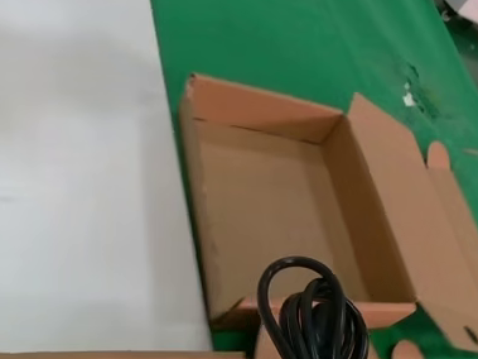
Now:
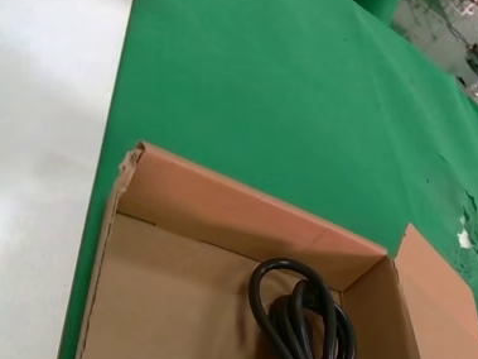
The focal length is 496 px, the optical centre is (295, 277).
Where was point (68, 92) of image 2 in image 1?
[137, 53]
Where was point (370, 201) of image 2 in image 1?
[332, 84]
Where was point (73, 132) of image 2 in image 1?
[148, 75]
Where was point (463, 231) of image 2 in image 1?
[407, 94]
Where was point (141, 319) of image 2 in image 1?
[213, 169]
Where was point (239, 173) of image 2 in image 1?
[243, 82]
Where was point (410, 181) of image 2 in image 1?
[362, 64]
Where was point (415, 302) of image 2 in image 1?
[364, 139]
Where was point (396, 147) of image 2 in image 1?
[348, 40]
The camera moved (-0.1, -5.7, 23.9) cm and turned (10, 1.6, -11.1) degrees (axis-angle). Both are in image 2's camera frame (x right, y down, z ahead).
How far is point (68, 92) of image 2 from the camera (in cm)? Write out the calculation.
Match in image 1: (137, 53)
Lens distortion: small
Without the rotation = (137, 53) rotated by (-10, -1.6, 11.1) degrees = (168, 123)
Parallax in x = 168 - 68 = 100 px
Pixels from centre = 168 - 295 = -127 px
Depth = (focal length × move right - pixels from centre × move ahead) / parallax = (496 × (-0.1) - (-127) × 23.9) / 100 = (-49.6 - (-3035.3)) / 100 = 2985.7 / 100 = 29.9 cm
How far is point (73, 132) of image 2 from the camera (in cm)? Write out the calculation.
Match in image 1: (148, 75)
Lens distortion: small
Without the rotation = (148, 75) rotated by (-10, -1.6, 11.1) degrees = (173, 145)
Parallax in x = 173 - 73 = 100 px
Pixels from centre = 173 - 295 = -122 px
Depth = (focal length × move right - pixels from centre × move ahead) / parallax = (496 × (-0.1) - (-122) × 23.9) / 100 = (-49.6 - (-2915.8)) / 100 = 2866.2 / 100 = 28.7 cm
